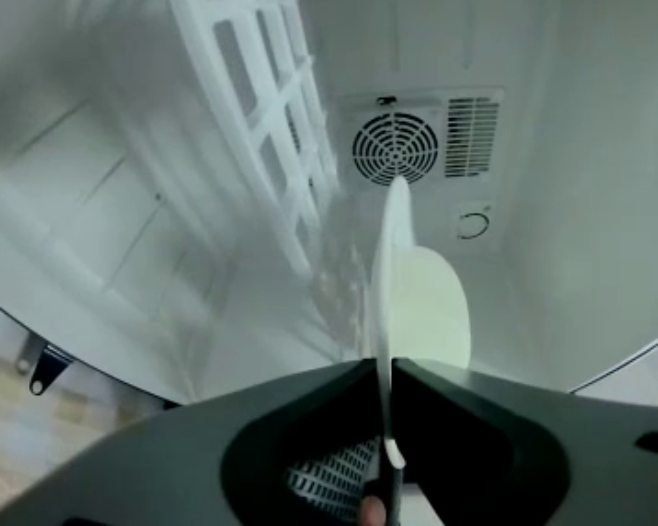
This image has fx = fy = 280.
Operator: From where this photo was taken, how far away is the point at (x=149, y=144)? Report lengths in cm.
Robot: 25.2 cm
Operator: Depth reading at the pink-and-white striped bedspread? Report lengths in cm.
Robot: This photo doesn't show any pink-and-white striped bedspread.
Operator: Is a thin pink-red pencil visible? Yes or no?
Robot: No
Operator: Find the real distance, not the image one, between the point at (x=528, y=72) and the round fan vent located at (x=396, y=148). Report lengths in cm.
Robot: 13.2 cm
